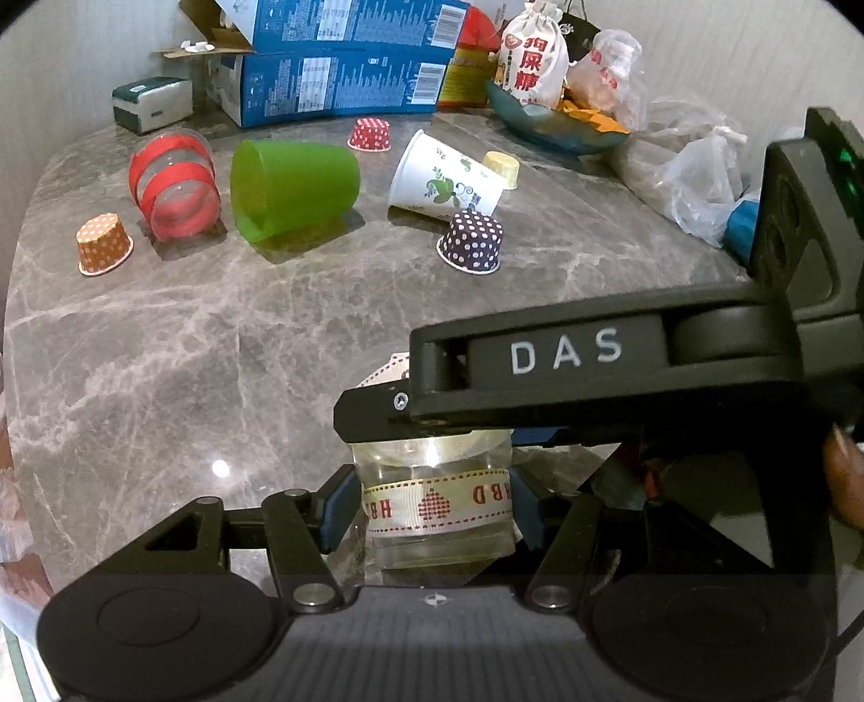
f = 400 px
(1) If you traced a finger across the picture starting from its right side, would it hit the dotted dark cup at (471, 240) after the green cup at (295, 188)?
Solution: No.
(2) If the image were flipped left-to-right, on which side of the dotted dark cup at (471, 240) would the red-banded cup at (174, 186) be, right or left?
Solution: Right.
(3) If motion from the white paper cup at (444, 181)'s position to the red-banded cup at (174, 186)'s position continued one more equal step, would it end up to the right or left of the red-banded cup at (174, 186)?
Solution: Left.
